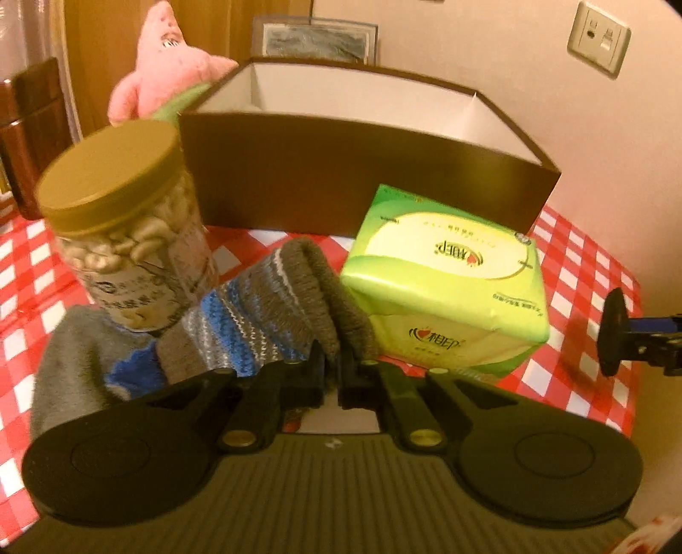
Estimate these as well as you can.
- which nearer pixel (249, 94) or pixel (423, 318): Pixel (423, 318).
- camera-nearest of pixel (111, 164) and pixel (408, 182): Pixel (111, 164).
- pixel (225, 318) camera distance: 14 centimetres.
